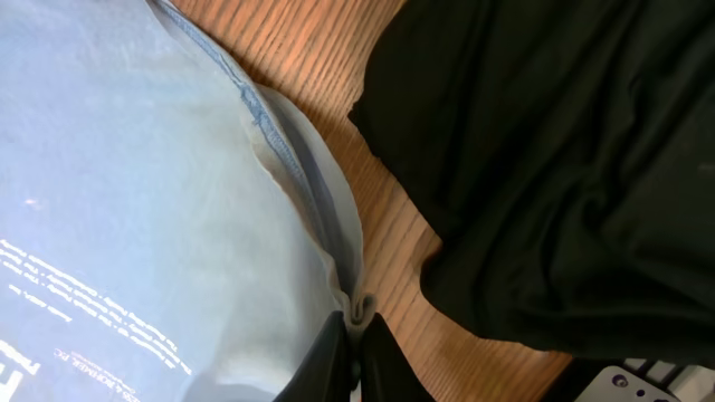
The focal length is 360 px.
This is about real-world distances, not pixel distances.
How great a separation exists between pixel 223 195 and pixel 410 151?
0.137 meters

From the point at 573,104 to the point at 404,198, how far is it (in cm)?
12.4

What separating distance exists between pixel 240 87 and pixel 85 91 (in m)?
0.111

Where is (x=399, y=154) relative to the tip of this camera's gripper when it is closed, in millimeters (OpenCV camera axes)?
(30, -64, 145)

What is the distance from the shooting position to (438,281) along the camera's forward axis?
0.255m

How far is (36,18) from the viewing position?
236 mm

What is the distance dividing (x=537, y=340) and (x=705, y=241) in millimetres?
125

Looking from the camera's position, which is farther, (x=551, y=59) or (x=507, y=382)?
(x=507, y=382)

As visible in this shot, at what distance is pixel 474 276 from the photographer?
25.6 cm

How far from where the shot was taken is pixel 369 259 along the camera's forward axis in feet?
0.904

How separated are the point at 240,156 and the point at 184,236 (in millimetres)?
76

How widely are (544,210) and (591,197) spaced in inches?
1.22

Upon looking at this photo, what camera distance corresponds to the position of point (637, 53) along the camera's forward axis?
22.0 cm

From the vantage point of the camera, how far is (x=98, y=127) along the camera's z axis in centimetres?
25.6

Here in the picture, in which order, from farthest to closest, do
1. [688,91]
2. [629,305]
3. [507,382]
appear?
1. [507,382]
2. [629,305]
3. [688,91]

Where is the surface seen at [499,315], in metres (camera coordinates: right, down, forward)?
(0.104, 0.083, 0.259)

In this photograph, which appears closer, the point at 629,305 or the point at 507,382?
the point at 629,305

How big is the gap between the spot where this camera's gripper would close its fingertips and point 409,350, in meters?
0.220

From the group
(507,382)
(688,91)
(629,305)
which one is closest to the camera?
(688,91)

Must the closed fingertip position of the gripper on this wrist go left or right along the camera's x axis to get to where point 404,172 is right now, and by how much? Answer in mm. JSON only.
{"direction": "right", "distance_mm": 34}

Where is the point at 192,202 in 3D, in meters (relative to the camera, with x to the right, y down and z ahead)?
(-0.118, 0.002, 0.265)

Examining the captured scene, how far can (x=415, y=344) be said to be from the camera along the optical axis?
0.291 metres

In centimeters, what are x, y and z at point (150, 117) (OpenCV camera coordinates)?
(-14.3, -5.7, 25.3)

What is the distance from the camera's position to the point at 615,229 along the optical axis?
9.42 inches

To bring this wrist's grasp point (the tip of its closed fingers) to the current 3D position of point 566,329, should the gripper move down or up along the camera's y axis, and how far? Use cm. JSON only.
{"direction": "down", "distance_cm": 5.6}

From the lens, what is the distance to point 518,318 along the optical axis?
0.259 metres
